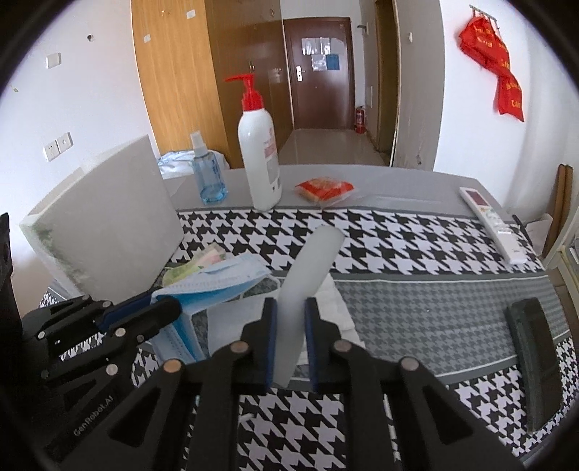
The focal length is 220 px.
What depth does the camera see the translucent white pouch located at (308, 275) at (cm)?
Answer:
13.4
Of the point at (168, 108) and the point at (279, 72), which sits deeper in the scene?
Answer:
point at (279, 72)
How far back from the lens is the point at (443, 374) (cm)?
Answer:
13.2
